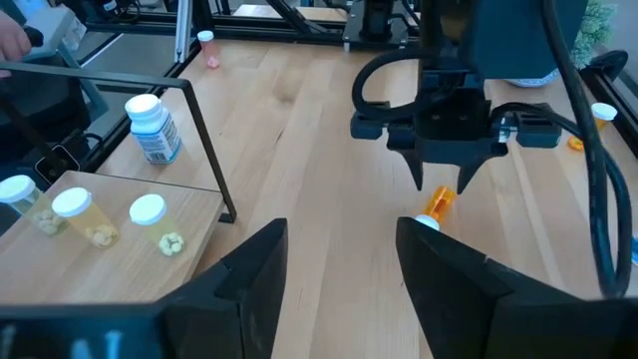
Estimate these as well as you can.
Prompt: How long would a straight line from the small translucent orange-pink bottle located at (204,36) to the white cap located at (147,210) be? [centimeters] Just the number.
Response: 42.1

